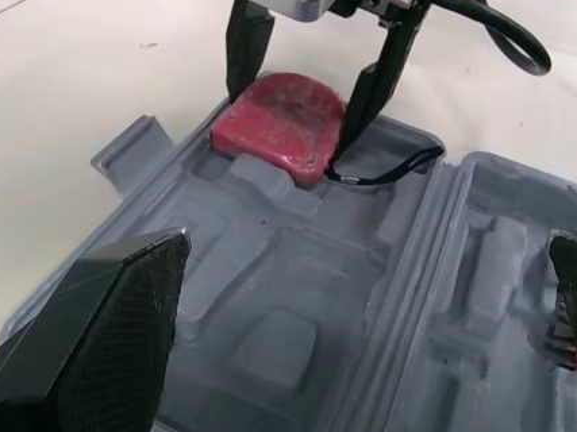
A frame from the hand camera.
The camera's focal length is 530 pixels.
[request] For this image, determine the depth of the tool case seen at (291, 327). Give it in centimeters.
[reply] 21.0
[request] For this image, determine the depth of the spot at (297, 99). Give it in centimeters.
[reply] 28.0
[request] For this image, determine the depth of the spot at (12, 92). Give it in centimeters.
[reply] 30.5
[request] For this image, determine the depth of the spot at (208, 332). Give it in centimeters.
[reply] 20.5
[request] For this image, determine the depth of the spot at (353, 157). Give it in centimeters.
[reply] 28.1
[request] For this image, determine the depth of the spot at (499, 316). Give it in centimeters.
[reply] 21.8
